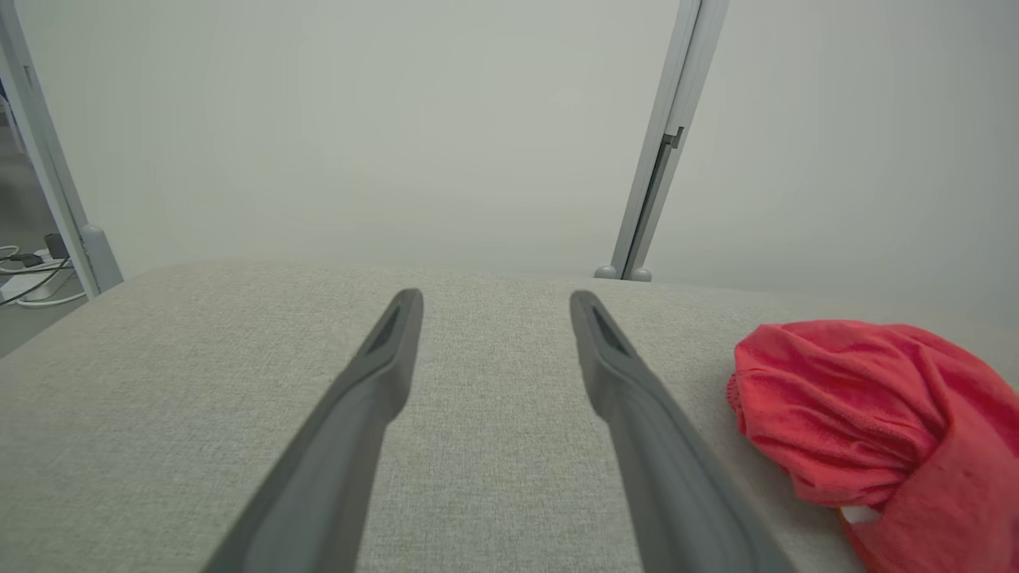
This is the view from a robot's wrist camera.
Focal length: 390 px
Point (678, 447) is 14 cm above the tabletop.
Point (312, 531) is 14 cm above the tabletop.
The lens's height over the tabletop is 20 cm.
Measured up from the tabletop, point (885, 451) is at 5 cm.
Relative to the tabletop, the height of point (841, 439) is 5 cm.
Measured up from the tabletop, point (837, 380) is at 7 cm.
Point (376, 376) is 14 cm above the tabletop.
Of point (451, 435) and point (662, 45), point (451, 435) is lower.
